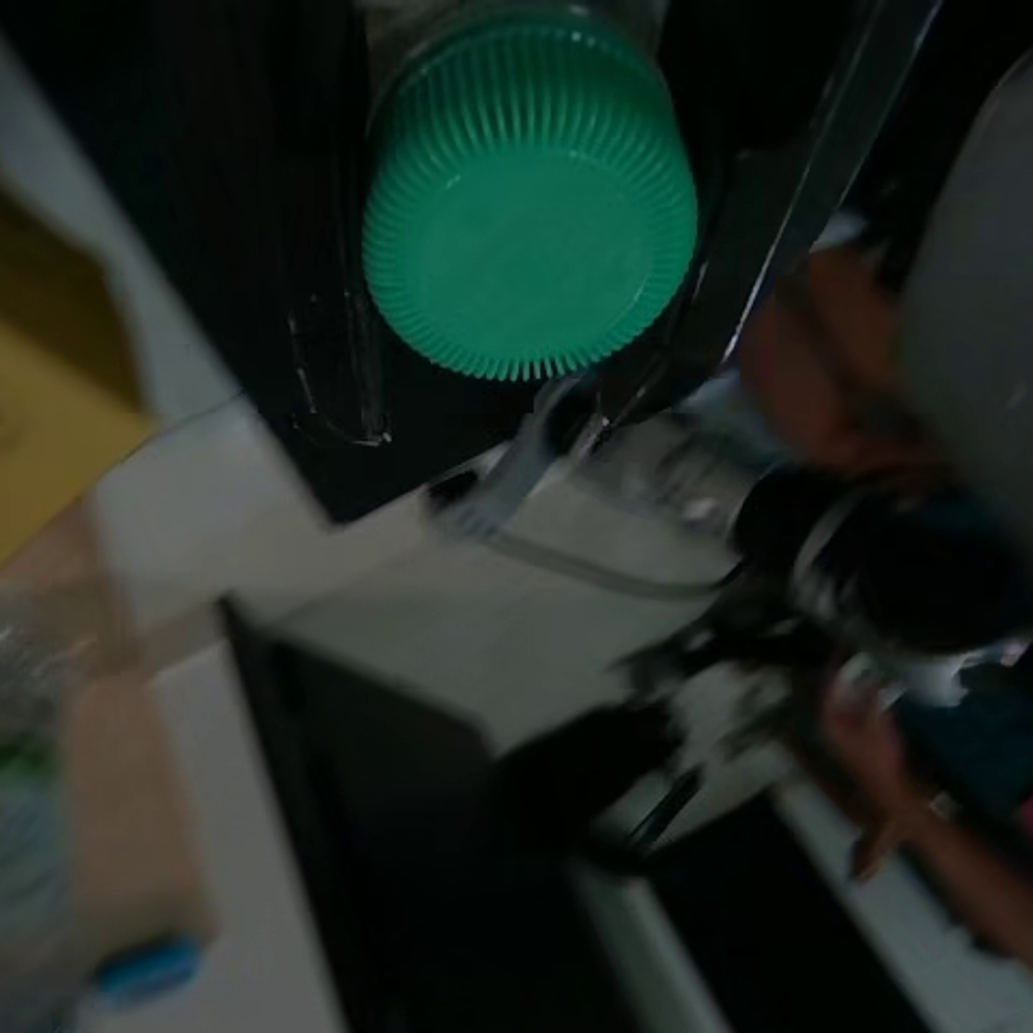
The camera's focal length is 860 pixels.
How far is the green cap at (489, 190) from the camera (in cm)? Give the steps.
Physical size ≈ 2.6 cm
Endpoints: (369, 190), (694, 190)
Size in the image = 694 - 369 = 325 px
Depth = focal length * physical size / size in the image = 860 * 2.6 / 325 = 6.9 cm
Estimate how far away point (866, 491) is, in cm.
36.6
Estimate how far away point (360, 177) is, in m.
0.07
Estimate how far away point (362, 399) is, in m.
0.09
